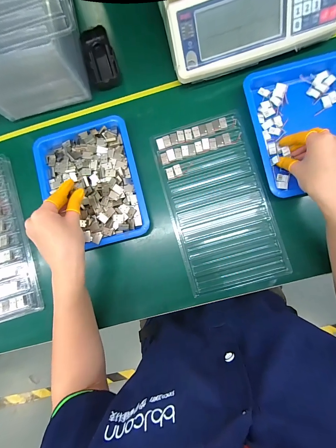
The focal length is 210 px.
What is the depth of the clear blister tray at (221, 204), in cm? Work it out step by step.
Endpoints: (194, 123), (244, 286)
True size ≈ 29.7 cm
Size in pixels = √((244 - 194)² + (286 - 123)²) = 170 px
Distance from the camera = focal length · true size / size in pixels = 210 · 29.7 / 170 = 36.7 cm
